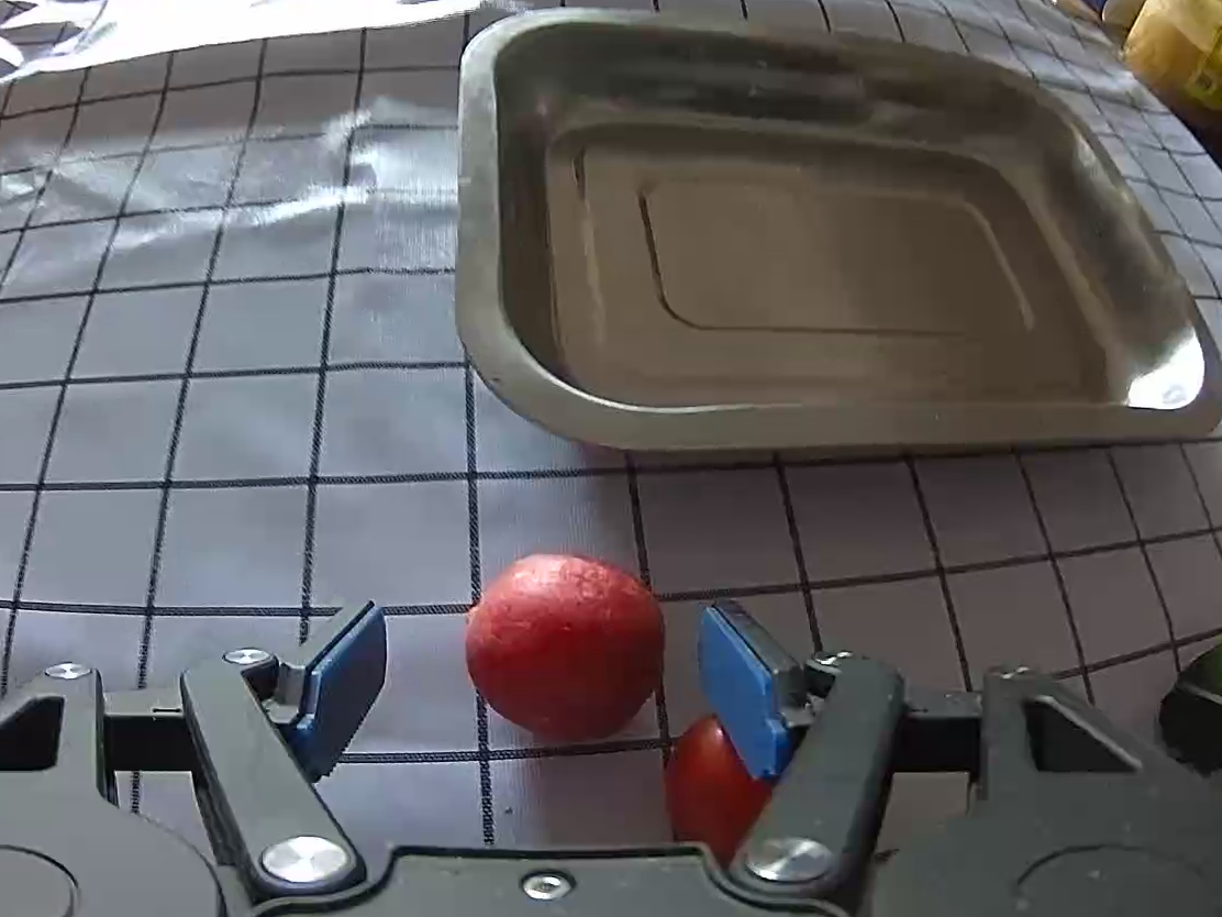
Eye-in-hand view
Can the hand, opened 0.02 metres, get around the red fruit at 564,644? (yes/no)
Answer:
no
Range to the steel tray?
Answer:
0.256 metres
How far is it from the red fruit at 564,644 over to the red tomato at 717,798?
Answer:
0.043 metres
What's the camera depth reading for the red tomato at 717,798?
Answer:
0.144 metres
